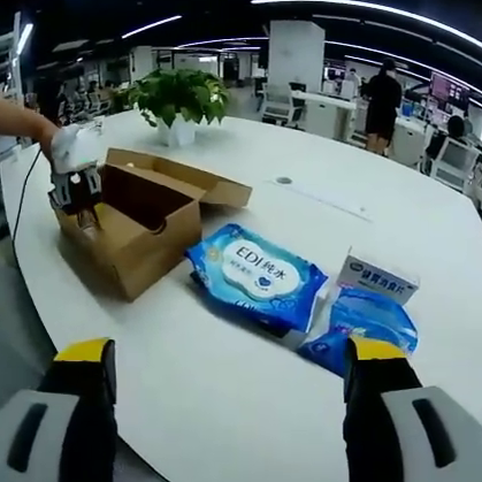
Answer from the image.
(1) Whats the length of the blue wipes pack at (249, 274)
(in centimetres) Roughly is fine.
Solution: close to 17 centimetres
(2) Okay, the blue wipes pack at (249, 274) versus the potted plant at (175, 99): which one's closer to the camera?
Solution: The blue wipes pack, it seems.
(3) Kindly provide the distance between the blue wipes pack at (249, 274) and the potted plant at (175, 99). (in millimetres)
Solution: Roughly 654 millimetres in a straight line.
